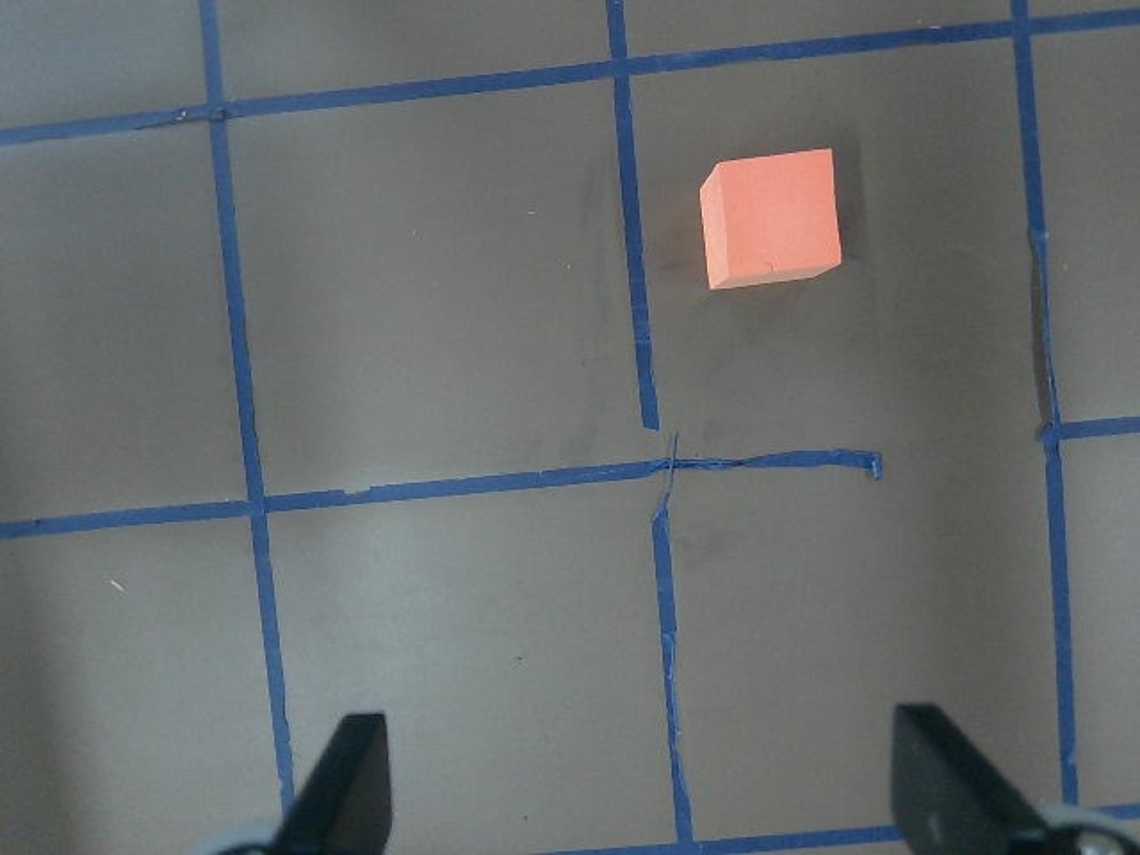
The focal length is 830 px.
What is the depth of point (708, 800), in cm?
50.8
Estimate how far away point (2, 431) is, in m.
0.508
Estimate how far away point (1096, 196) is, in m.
0.485
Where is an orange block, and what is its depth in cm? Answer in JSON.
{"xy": [766, 205], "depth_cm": 43.5}
